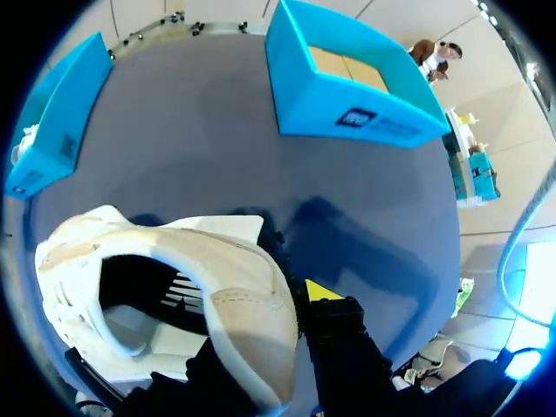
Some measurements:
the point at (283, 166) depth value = 10.9 inches
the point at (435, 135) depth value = 11.0 inches
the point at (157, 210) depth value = 8.7 inches
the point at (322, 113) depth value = 9.0 inches
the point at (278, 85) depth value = 10.0 inches
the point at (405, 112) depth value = 8.3 inches
